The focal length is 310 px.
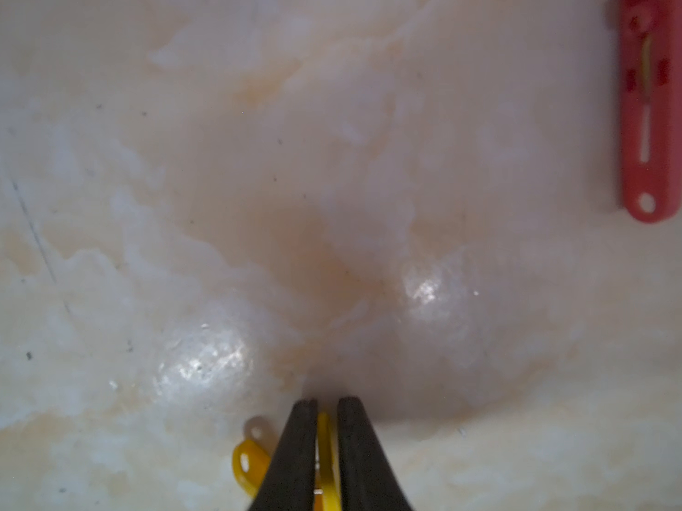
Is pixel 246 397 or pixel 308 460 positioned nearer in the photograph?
pixel 308 460

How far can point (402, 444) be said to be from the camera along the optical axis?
106mm

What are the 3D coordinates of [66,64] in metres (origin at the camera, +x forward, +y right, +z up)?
(0.072, -0.068, 0.044)

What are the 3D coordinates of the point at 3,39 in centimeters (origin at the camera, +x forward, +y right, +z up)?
(6.9, -8.3, 4.9)

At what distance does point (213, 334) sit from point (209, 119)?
2.26 inches

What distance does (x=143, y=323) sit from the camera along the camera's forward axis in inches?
3.55

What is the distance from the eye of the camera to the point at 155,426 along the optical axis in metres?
0.099

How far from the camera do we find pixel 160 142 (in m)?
0.078

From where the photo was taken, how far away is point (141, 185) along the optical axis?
3.16 inches

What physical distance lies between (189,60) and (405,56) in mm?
54

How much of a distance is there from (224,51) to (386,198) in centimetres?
5.4

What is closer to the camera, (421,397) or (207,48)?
(207,48)

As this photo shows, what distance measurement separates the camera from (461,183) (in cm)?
8.6

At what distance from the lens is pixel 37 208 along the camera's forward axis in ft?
0.262

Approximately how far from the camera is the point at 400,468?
108 millimetres
